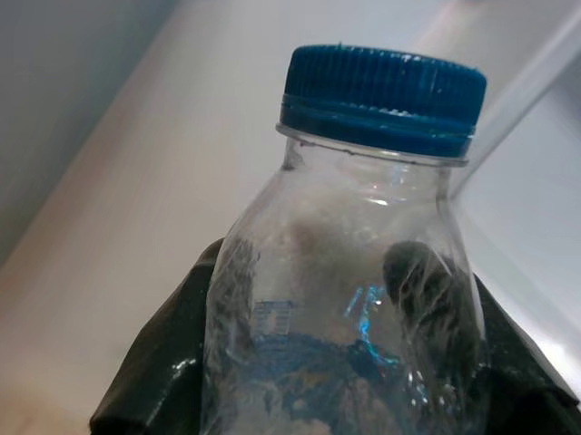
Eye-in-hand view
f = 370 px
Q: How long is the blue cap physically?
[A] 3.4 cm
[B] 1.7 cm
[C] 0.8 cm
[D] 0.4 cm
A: A
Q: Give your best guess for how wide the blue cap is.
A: 1.5 cm
